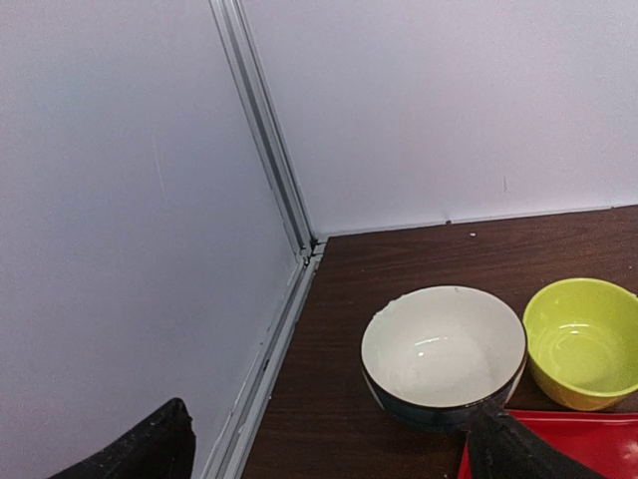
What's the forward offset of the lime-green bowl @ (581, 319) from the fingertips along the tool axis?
Around 12.2 cm
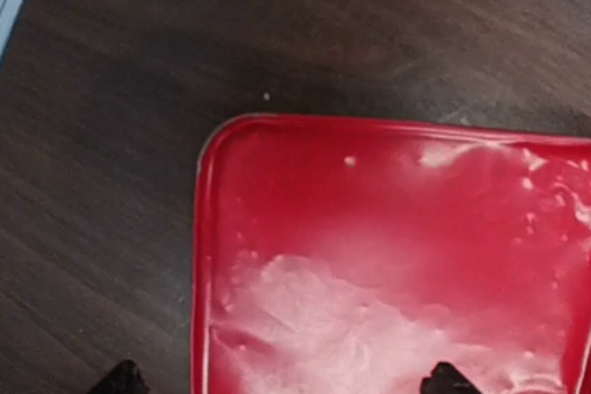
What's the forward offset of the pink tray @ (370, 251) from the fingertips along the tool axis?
Around 8.8 cm
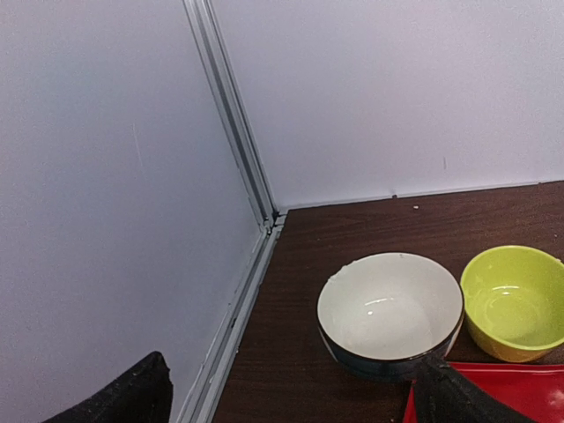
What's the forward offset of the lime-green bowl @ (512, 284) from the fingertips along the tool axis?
Around 12.2 cm
